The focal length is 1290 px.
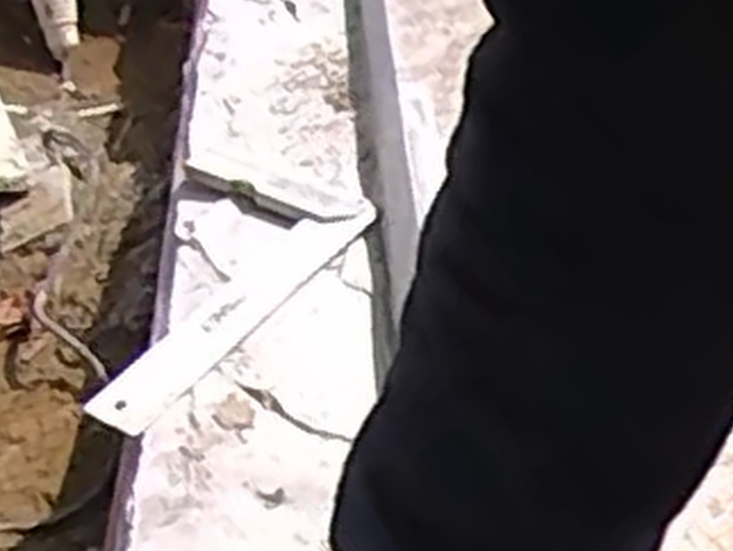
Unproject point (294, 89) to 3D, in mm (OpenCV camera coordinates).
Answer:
(-59, -154, 1062)

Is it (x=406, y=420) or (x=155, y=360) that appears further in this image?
(x=155, y=360)

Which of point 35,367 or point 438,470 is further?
point 35,367

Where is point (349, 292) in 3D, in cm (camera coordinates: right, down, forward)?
(-1.1, 1.1, 82.4)

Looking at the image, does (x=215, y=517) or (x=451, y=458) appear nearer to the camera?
(x=451, y=458)

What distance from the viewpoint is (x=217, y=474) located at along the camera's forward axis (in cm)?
69.7

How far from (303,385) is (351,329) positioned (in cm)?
6.3

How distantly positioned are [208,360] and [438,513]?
48.3 centimetres

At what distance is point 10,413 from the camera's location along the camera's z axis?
913 millimetres

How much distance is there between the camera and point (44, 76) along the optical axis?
1.473m

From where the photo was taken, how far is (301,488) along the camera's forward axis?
686 mm

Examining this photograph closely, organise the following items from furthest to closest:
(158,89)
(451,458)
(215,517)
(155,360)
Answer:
(158,89) → (155,360) → (215,517) → (451,458)

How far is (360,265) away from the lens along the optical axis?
843 mm

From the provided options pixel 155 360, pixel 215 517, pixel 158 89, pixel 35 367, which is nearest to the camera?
pixel 215 517

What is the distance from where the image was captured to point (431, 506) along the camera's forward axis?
0.978 feet

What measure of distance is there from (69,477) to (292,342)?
0.608 ft

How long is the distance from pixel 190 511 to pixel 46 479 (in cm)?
21.3

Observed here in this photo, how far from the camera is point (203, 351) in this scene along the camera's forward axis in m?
0.773

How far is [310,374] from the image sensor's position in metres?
0.756

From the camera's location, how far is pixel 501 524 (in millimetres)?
293

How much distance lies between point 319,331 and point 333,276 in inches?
2.02

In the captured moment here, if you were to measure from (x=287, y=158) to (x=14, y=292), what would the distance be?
262 mm

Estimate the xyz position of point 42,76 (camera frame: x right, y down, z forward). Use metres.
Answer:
(-0.377, -0.231, 1.473)
